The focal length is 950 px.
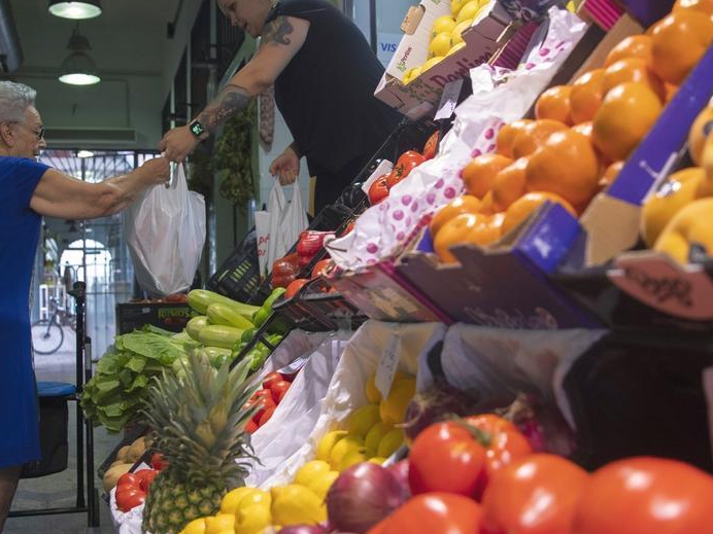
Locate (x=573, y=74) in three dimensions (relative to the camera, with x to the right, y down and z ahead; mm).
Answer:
(417, -371, 1811)

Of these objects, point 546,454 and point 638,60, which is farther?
point 638,60

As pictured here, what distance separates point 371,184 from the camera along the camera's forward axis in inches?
119

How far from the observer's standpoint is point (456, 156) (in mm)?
1977

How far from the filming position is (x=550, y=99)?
162cm

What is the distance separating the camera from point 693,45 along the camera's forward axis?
1.35m

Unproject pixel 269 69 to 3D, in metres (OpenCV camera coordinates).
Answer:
(-0.34, -0.77, 3.72)

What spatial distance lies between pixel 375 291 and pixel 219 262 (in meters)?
11.8

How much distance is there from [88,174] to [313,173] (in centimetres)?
2192

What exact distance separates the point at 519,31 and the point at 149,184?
2.12 metres

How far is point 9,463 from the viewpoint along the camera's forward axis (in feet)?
12.0

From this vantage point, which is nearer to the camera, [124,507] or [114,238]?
[124,507]

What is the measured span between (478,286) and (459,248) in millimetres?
114

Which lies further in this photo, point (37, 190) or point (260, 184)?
point (260, 184)

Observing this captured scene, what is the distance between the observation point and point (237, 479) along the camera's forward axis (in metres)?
2.31

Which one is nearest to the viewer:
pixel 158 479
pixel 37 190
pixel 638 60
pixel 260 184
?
pixel 638 60

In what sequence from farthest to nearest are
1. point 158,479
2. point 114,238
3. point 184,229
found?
point 114,238 > point 184,229 > point 158,479

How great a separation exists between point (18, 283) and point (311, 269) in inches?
48.2

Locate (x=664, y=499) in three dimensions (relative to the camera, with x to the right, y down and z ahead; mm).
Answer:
(276, 209, 839)

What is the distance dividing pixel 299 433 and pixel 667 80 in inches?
58.7

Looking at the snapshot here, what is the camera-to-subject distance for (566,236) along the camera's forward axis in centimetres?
114

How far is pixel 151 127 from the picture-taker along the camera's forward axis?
21.0 meters

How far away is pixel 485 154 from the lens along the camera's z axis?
1846mm
